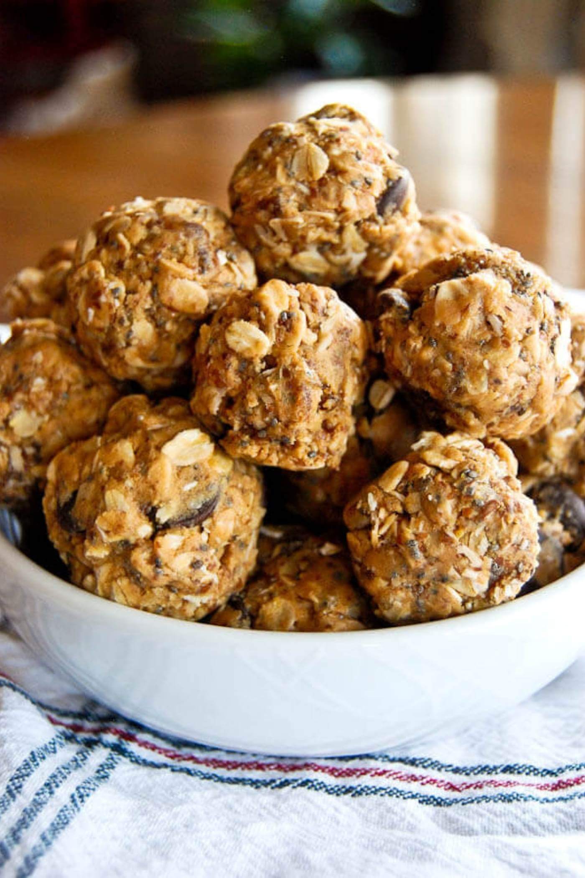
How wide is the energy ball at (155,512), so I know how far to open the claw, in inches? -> 1.5
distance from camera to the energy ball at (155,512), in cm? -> 26.6
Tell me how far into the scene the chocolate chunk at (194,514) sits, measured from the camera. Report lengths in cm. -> 26.7
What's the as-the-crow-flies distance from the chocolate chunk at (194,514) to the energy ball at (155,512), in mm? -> 7
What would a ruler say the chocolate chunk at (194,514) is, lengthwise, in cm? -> 1.1
